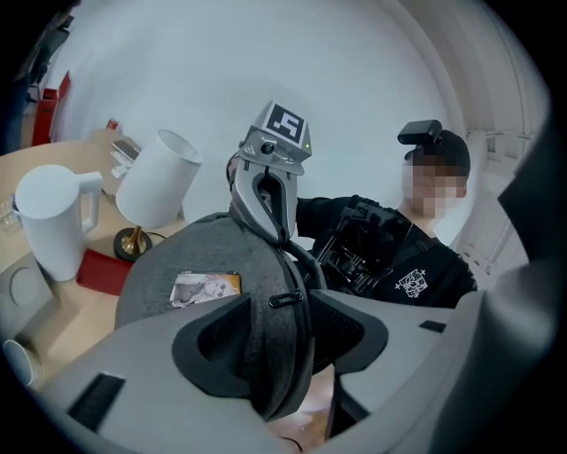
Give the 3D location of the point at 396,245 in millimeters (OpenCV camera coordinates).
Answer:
(225, 39, 210)

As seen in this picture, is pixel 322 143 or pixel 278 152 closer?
pixel 278 152

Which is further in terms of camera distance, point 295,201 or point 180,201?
point 180,201

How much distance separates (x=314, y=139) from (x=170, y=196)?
0.637m

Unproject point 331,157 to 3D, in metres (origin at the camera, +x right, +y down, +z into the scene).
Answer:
(0.268, -0.352, 0.627)

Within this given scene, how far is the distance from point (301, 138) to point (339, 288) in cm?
28.0

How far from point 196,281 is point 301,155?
0.218m

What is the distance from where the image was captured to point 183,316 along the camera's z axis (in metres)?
0.062

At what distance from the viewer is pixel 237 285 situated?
0.128 metres

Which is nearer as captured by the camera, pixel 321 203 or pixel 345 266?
pixel 345 266

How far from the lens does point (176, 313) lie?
63mm

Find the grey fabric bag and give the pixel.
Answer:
(169, 258)

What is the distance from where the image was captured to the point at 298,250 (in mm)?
176

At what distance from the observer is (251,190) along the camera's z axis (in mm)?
155

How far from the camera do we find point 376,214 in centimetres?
24.5

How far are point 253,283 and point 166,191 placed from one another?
0.253 meters

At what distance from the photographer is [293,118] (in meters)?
0.168

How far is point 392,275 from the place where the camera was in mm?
211
